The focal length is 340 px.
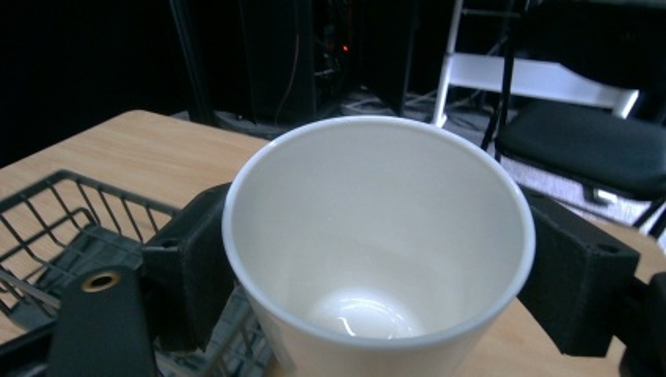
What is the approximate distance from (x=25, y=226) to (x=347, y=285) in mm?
425

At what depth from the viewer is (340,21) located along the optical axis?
1947 millimetres

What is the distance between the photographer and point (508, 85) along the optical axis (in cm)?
87.7

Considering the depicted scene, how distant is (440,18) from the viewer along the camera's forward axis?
1.794 meters

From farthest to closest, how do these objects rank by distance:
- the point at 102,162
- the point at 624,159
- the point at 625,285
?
the point at 624,159 → the point at 102,162 → the point at 625,285

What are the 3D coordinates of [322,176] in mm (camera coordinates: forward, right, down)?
(115, -3, -4)

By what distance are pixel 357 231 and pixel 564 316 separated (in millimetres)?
78

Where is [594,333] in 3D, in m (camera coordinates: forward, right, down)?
(0.069, 0.053, 0.030)

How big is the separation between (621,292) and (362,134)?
0.239 feet

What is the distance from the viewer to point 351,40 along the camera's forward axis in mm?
2030

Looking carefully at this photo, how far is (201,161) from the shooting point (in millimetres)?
494

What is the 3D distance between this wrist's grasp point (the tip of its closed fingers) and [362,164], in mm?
15

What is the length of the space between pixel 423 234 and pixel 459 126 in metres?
1.850

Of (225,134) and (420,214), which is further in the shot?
(225,134)

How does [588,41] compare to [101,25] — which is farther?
[101,25]

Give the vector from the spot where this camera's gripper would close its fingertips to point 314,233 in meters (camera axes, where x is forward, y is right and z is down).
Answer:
(0.018, -0.015, 0.011)

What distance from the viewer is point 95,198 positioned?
0.425 meters

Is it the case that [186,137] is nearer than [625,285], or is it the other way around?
[625,285]

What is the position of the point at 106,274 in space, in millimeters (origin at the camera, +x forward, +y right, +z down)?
(63, -42, 16)

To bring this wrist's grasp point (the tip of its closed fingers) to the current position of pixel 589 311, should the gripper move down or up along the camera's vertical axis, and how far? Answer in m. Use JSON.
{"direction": "down", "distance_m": 0.018}

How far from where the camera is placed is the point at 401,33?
1543 millimetres

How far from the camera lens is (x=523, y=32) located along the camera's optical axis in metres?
0.877

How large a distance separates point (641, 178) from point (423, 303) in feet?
2.817

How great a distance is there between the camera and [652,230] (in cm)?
85.2

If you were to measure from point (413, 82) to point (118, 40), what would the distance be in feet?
4.995

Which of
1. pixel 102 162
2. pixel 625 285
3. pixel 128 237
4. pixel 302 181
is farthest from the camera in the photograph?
pixel 102 162

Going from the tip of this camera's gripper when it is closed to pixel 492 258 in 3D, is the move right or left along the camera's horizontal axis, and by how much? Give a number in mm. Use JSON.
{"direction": "right", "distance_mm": 33}
